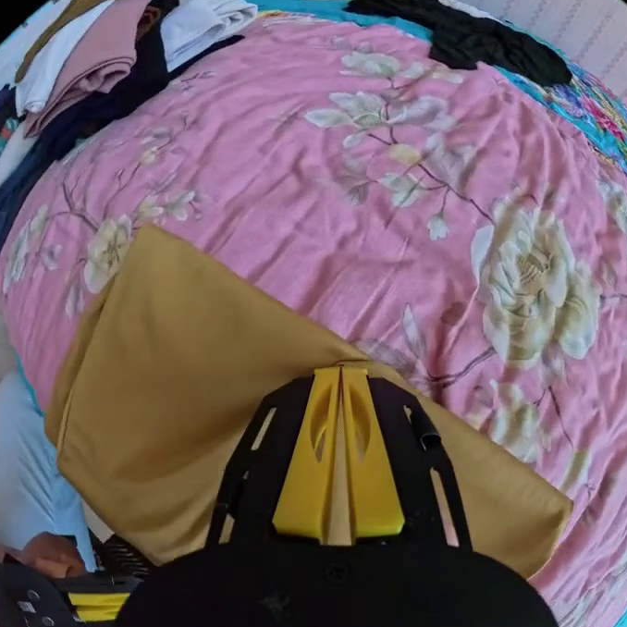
is point (347, 143) further away than 0.36 m from cam
a. No b. Yes
a.
is point (377, 192) further away than 0.1 m from cam
a. Yes b. No
a.
is point (297, 285) further away than 0.1 m from cam
a. No b. Yes
b.
is point (396, 405) further away than 0.04 m from cam
a. Yes b. No
a.
is point (381, 331) further away than 0.14 m from cam
a. No b. Yes
b.
